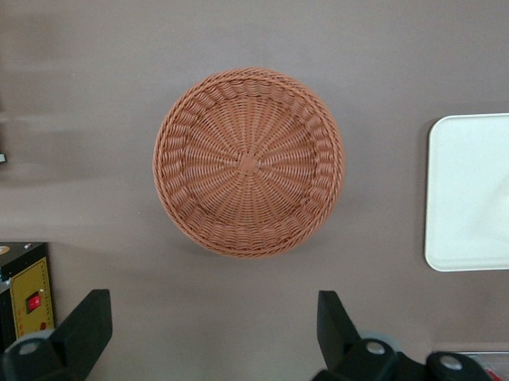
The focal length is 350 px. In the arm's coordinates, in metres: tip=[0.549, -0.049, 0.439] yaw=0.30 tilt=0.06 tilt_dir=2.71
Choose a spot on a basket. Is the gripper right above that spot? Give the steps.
Basket: pixel (247, 164)
Going straight down, the gripper lands at: (245, 181)
Error right in the image ~ 0.004 m
Error up in the image ~ 0.029 m
Image right, in the arm's axes = (cos(yaw), sin(yaw)) = (cos(0.30), sin(0.30)) = (0.955, 0.296)
Image up, in the arm's axes = (-sin(yaw), cos(yaw)) = (-0.296, 0.955)
Move = error right * image right + error up * image up = 0.004 * (0.955, 0.296) + 0.029 * (-0.296, 0.955) = (-0.005, 0.029) m
Goal = tip + move = (0.549, -0.049) + (-0.005, 0.029) = (0.544, -0.020) m
Length of the move = sqrt((-0.005)**2 + 0.029**2) = 0.029 m
Lined up (within 0.02 m)? 0.029 >= 0.02, so no
